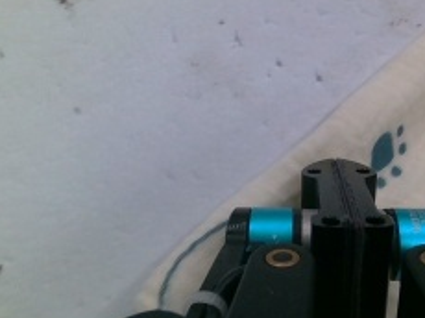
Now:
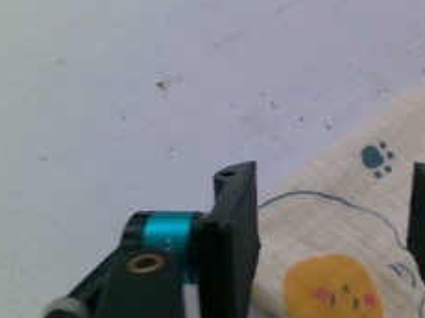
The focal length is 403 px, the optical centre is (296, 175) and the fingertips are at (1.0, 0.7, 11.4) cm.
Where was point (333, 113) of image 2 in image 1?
[327, 56]
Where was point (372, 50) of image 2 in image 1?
out of view
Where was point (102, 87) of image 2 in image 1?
out of view
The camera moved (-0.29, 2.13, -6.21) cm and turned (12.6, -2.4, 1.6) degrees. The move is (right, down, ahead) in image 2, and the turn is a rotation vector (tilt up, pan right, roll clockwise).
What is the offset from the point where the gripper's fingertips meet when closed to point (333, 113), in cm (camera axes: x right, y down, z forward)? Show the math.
In image 1: (327, 56)
Lens distortion: small
Without the rotation = (327, 56) rotated by (-12.6, 2.4, -1.6) degrees = (341, 147)
Disparity in y = 147 - 113 = 34 px
Pixels from centre = 147 - 175 = -28 px
Depth = (focal length * move down - pixels from centre * move ahead) / disparity = (403 * 2.13 - (-28) * (-6.21)) / 34 = (858.39 - 173.88) / 34 = 684.51 / 34 = 20.1 cm
Right of the camera = (x - centre x) * depth / focal length = (333 - 296) * 20.1 / 403 = 1.8 cm
Down from the camera = (y - centre y) * depth / focal length = (113 - 175) * 20.1 / 403 = -3.1 cm
From the fingertips = (right, down, depth) - fingertips = (1.8, -3.1, 20.1) - (1.0, 0.7, 11.4) = (0.8, -3.8, 8.7) cm
Between the fingers? no
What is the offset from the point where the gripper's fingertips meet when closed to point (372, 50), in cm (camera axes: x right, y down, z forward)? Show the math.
In image 1: out of view, so can't triangulate
Depth by eye ≈ 23.7 cm
Right of the camera = (x - centre x) * depth / focal length = (372 - 296) * 23.7 / 403 = 4.5 cm
Down from the camera = (y - centre y) * depth / focal length = (50 - 175) * 23.7 / 403 = -7.4 cm
From the fingertips = (right, down, depth) - fingertips = (4.5, -7.4, 23.7) - (1.0, 0.7, 11.4) = (3.5, -8.1, 12.3) cm
Between the fingers? no
